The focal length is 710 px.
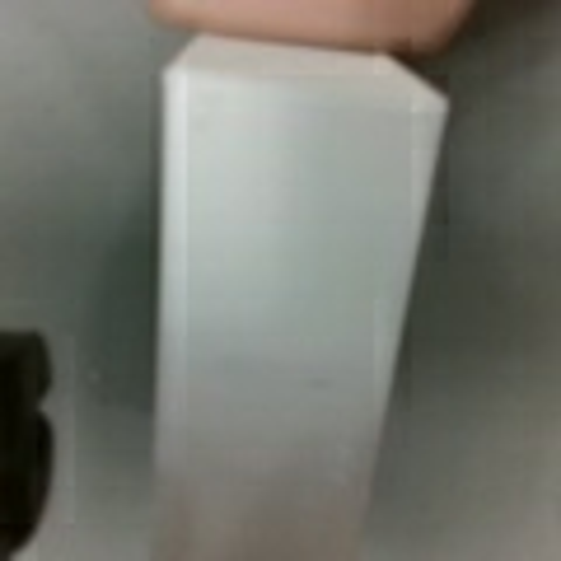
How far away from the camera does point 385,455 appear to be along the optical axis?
0.110m
